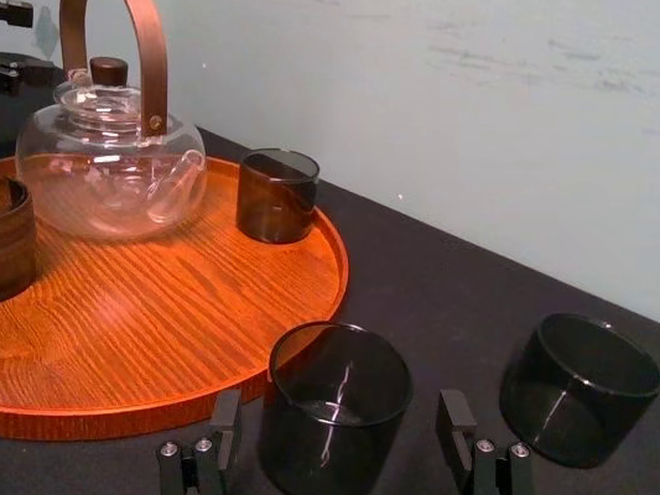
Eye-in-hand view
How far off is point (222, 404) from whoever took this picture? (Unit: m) 0.167 m from the camera.
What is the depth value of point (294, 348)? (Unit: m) Close to 0.241 m.
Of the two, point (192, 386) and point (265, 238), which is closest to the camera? Should be point (192, 386).
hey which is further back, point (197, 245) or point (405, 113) Point (405, 113) lies farther out.
